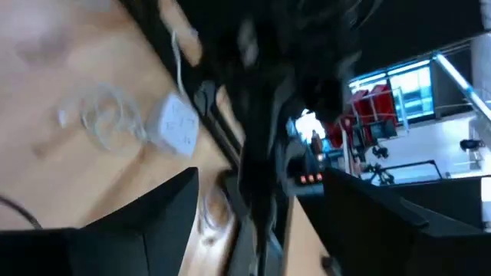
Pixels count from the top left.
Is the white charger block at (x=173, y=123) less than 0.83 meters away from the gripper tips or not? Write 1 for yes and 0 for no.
1
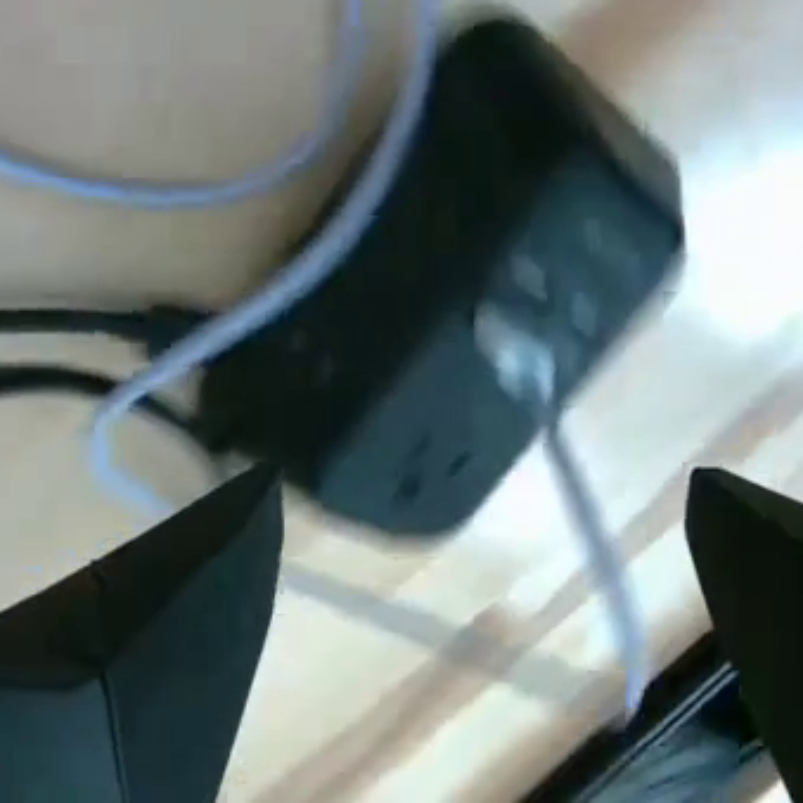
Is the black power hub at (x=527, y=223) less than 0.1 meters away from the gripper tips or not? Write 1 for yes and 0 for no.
1
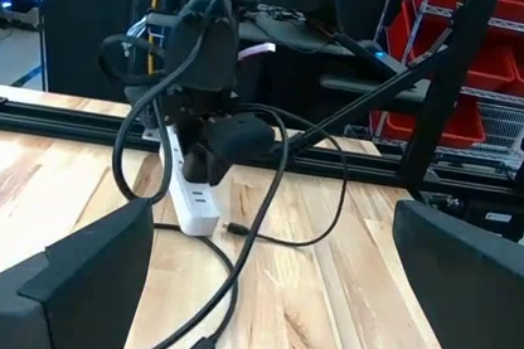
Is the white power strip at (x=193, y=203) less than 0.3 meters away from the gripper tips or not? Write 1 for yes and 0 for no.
0
